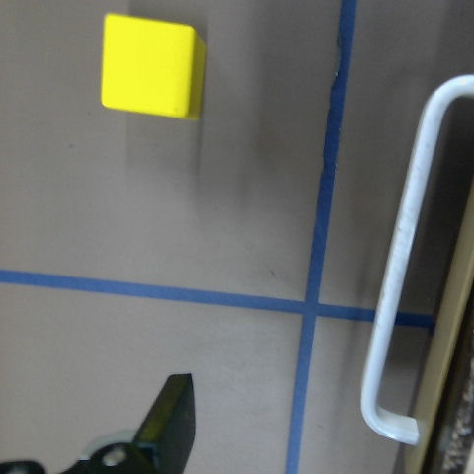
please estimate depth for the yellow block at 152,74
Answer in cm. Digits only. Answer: 25.2
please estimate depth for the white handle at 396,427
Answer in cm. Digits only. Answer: 22.0
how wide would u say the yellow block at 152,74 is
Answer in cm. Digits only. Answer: 5.9
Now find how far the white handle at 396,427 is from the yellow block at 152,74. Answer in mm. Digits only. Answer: 221
